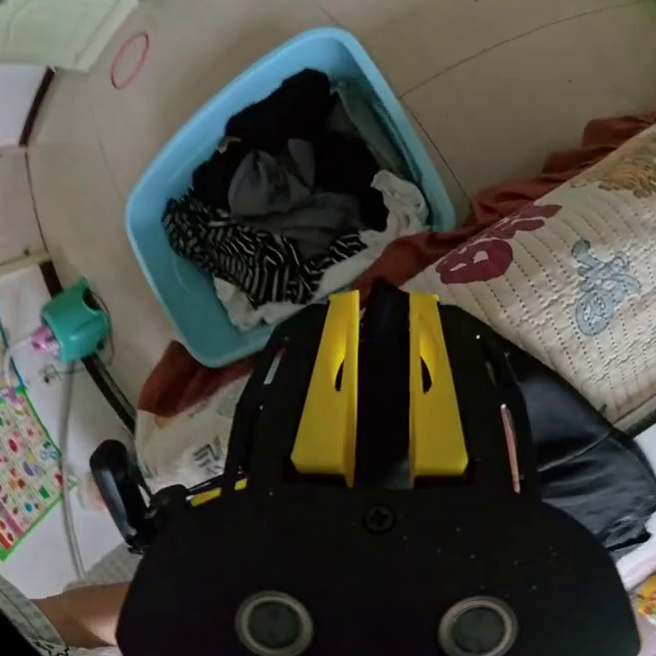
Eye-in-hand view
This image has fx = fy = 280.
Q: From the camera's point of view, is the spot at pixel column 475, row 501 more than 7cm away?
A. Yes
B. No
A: B
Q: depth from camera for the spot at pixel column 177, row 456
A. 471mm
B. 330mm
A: B
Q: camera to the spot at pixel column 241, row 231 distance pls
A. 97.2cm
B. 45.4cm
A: B
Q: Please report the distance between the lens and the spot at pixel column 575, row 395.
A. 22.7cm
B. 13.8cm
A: B
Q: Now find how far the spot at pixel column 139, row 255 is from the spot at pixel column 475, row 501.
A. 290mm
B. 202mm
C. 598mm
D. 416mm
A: C
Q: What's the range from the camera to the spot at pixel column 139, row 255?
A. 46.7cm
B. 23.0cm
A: A
